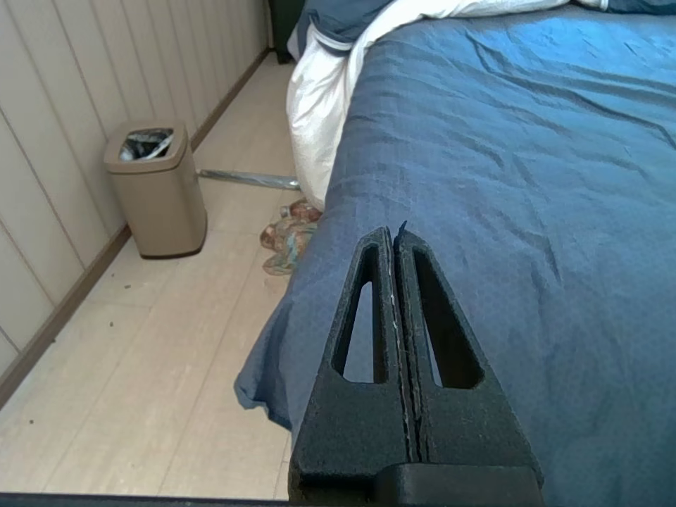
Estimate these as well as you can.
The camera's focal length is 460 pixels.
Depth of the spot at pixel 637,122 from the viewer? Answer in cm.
53.9 cm.
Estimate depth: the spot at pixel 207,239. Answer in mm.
1207 mm.
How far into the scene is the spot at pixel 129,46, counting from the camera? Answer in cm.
115.8 cm.
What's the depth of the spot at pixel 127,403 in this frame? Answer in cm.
89.3 cm.
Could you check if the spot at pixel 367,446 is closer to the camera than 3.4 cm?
No.
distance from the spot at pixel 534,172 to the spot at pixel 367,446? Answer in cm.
44.2 cm.
